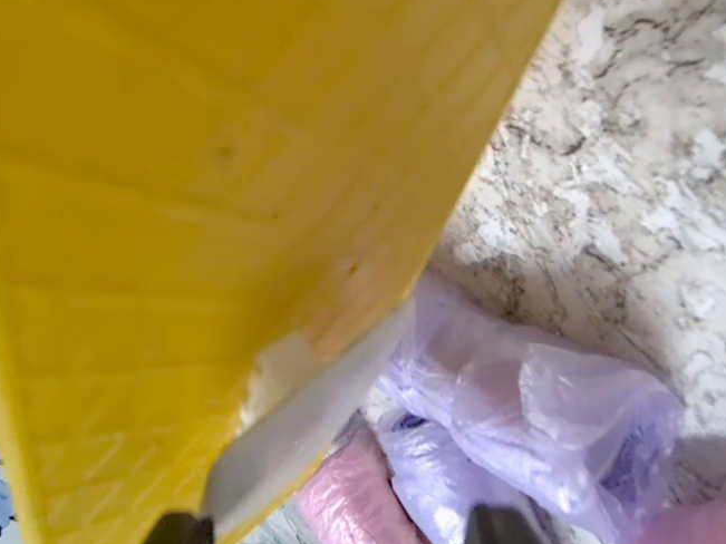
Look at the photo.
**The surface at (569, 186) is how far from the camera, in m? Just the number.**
0.194

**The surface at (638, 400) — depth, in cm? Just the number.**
18.4

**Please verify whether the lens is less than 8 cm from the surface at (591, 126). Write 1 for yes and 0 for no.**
0

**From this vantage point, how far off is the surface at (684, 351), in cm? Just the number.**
19.0

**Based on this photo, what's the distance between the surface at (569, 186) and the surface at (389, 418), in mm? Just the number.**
148

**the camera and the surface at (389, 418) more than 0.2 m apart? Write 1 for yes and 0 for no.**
1

